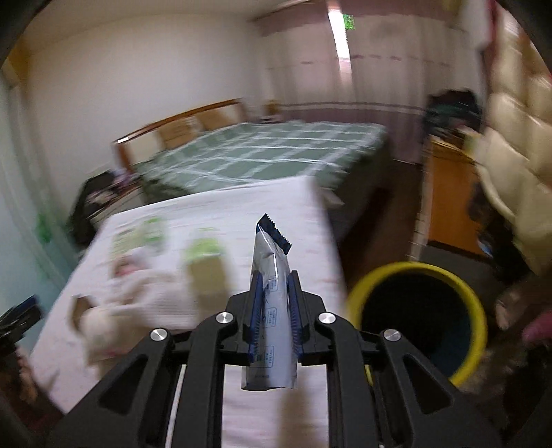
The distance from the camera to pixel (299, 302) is 0.09 meters.
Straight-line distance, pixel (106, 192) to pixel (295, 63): 3.07 meters.
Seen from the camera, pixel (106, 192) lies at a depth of 1.55 meters.
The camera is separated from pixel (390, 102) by 2.11 meters.
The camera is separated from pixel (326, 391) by 0.15 meters.
